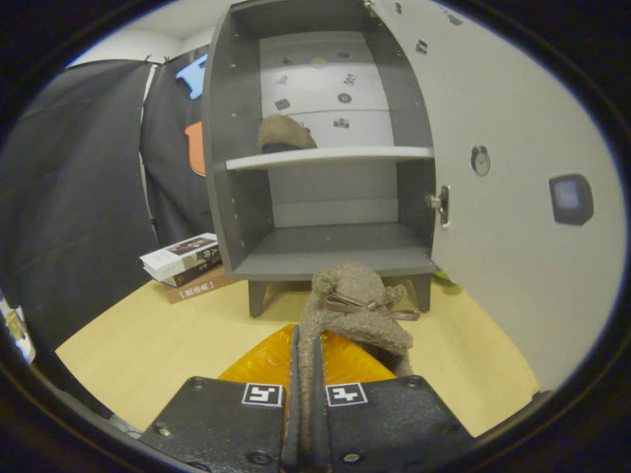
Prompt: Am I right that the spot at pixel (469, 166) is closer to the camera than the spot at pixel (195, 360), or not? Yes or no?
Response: Yes

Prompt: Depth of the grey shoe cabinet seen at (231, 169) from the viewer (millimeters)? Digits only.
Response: 351

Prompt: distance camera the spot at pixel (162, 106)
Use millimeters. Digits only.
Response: 666

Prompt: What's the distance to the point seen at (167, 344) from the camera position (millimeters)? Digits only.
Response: 309

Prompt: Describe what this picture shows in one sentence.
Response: A gripper holds a fuzzy brown slipper with a bow in front of a small grey cabinet, with another brown item on its shelf, a stack of books to the left and black cloth hanging behind.

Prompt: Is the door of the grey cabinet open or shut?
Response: The cabinet door is open.

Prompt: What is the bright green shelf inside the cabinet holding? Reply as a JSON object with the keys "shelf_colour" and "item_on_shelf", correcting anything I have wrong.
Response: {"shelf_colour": "white, not bright green", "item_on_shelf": "a fuzzy brown item"}

